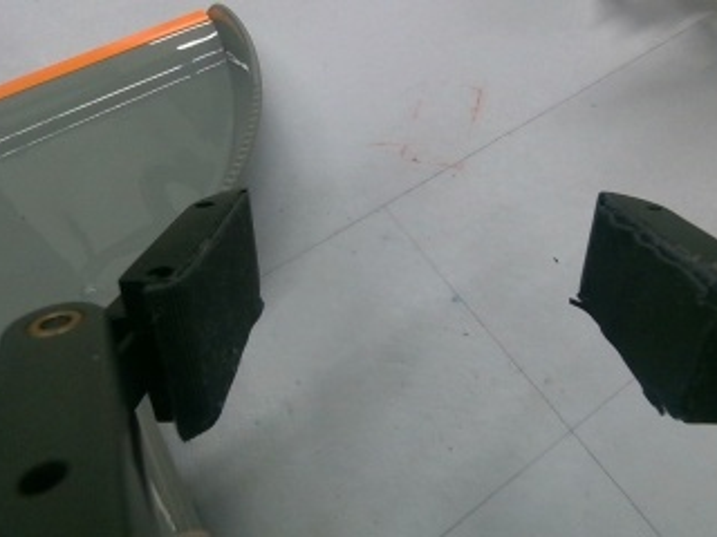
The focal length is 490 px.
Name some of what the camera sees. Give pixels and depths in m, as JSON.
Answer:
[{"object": "grey dustpan", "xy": [52, 177], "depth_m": 0.190}]

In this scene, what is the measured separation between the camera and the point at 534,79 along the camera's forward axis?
194 millimetres

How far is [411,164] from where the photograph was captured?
0.18m

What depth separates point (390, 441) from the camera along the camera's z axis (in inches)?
5.31

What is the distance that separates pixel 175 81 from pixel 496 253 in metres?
0.15

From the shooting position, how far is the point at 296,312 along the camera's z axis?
0.513 feet

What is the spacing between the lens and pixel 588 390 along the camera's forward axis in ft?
0.45

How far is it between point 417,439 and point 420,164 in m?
0.10

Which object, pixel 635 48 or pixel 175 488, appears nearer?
pixel 175 488

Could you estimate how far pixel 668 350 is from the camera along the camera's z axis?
0.08 m

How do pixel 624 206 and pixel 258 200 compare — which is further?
pixel 258 200

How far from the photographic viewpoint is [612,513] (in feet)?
0.40

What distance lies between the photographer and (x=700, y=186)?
0.16 meters

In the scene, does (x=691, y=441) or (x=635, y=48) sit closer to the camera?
(x=691, y=441)

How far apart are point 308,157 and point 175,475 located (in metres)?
0.12

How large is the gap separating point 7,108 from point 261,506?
0.19 metres

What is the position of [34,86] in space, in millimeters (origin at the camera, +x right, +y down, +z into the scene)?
(-134, -76, 211)

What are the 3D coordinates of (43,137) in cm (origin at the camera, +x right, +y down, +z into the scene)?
(-12.4, -5.2, 20.0)
